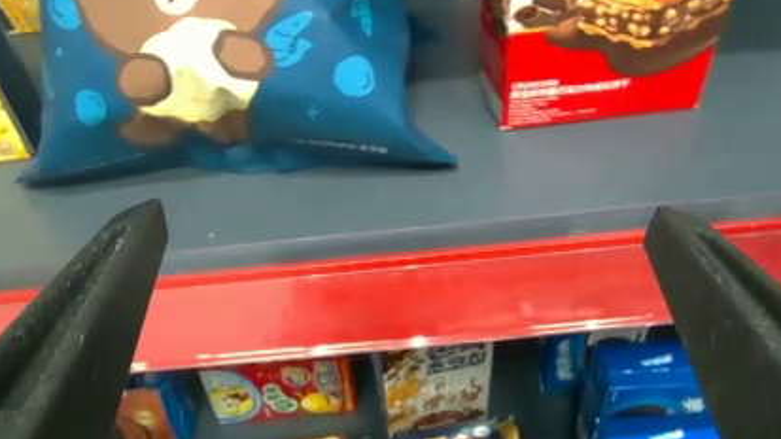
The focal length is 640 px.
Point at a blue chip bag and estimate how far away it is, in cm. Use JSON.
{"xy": [225, 14], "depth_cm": 23.7}
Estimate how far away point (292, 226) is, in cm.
26.3
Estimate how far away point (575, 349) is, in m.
0.583
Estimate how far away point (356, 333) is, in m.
0.257
